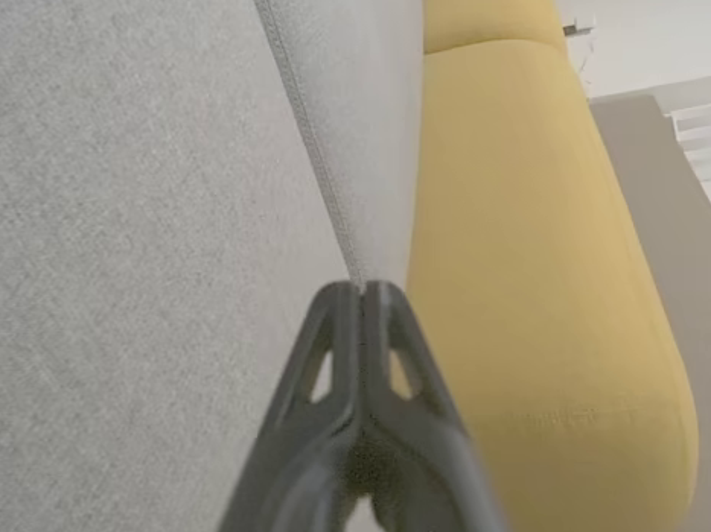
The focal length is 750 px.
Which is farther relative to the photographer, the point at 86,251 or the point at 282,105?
the point at 282,105

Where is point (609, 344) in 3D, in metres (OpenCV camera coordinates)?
(0.305, 0.094, 0.899)

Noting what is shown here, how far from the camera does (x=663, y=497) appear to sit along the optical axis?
906mm

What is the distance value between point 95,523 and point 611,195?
3.629ft

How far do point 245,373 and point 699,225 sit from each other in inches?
55.50

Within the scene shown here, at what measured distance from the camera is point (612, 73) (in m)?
2.100

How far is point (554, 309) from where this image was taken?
95.1cm

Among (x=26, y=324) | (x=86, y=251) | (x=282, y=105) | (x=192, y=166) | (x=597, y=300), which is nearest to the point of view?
(x=26, y=324)

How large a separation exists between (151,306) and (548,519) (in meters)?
0.784

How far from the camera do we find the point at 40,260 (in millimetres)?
211

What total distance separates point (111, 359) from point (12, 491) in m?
0.053

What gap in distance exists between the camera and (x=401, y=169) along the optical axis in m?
0.987

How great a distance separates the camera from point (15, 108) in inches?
8.25

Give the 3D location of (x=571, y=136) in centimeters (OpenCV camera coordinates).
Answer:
(38.0, -23.0, 130.6)

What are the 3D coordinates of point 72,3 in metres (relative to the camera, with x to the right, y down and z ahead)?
(-0.093, -0.086, 0.241)

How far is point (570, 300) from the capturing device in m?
0.961

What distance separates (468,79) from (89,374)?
143.0 cm

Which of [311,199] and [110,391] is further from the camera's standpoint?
[311,199]

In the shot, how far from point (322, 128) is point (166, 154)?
1.359 feet

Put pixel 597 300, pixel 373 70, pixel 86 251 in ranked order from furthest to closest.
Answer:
pixel 597 300
pixel 373 70
pixel 86 251

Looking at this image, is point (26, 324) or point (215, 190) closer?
point (26, 324)

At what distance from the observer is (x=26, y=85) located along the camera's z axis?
0.214m

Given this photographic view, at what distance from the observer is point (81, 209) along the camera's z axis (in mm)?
232
